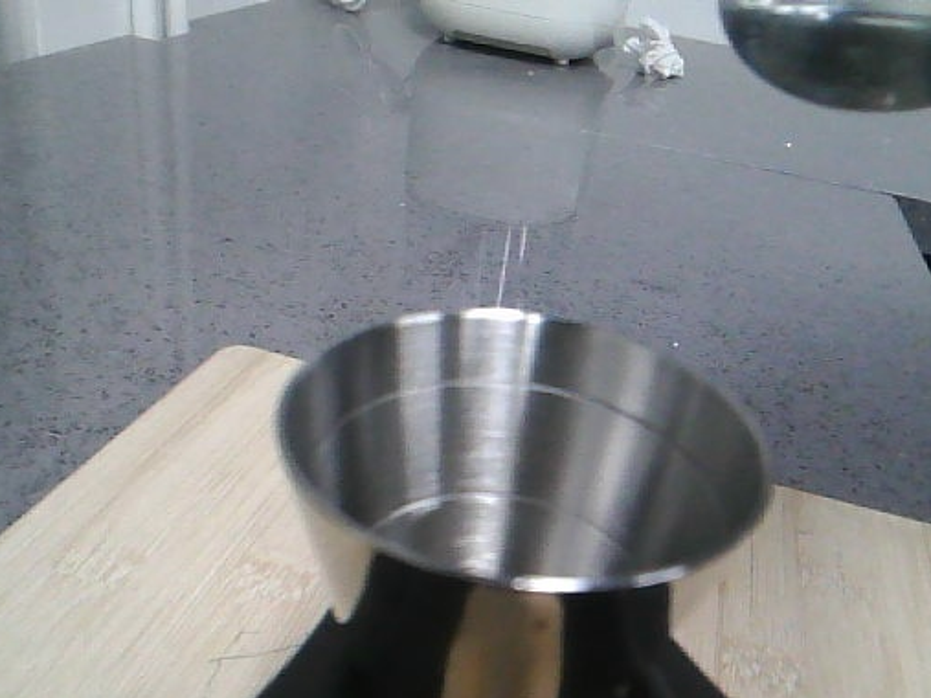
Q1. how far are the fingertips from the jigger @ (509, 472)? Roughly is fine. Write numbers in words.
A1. twenty-four millimetres

